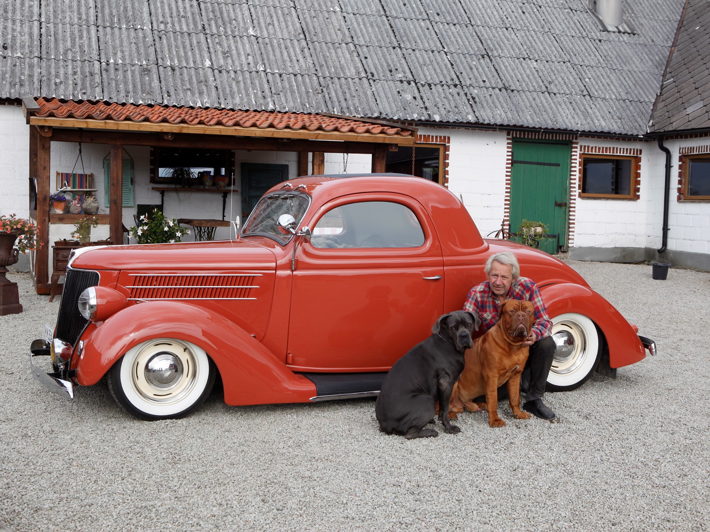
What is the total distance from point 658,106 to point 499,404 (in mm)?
11713

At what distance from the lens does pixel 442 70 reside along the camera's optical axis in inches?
538

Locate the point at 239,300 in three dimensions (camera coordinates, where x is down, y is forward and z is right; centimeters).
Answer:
(23, 455, -77)

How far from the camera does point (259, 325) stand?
15.1 ft

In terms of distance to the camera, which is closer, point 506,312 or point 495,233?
point 506,312

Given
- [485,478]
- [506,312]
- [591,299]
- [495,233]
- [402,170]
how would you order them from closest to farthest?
[485,478], [506,312], [591,299], [495,233], [402,170]

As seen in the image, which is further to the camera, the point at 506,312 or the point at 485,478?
the point at 506,312

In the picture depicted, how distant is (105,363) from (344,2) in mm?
12234

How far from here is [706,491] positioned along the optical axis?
347cm

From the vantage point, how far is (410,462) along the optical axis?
3.79 meters

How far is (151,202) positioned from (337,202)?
26.6 ft

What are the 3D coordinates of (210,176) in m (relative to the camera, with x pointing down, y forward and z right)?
(-1.63, 12.33, -2.63)

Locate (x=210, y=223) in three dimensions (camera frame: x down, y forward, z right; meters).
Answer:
(-0.70, 11.11, -2.36)

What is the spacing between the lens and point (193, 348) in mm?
4320

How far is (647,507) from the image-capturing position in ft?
10.8

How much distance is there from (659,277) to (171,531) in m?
10.9

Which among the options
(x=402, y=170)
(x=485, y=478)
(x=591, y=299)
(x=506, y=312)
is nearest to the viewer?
(x=485, y=478)

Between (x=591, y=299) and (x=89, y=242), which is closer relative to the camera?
(x=591, y=299)

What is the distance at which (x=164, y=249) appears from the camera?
4597 mm

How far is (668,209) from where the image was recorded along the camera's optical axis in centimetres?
1421

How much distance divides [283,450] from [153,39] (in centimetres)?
1056

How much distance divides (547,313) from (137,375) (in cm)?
285

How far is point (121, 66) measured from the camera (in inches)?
463
